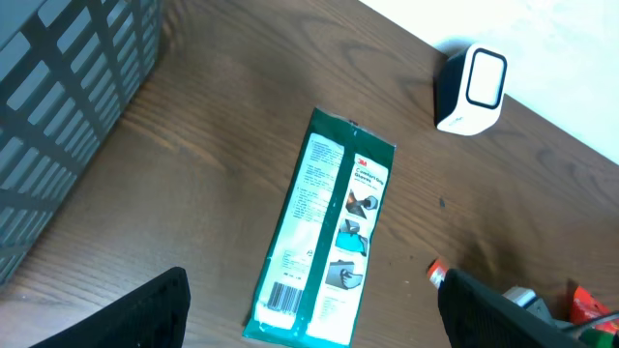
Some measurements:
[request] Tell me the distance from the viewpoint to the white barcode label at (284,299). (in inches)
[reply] Approx. 14.4 inches
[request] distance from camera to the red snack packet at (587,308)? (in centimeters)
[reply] Approx. 53.6 centimeters
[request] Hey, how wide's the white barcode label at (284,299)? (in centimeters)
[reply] Approx. 3.6 centimeters
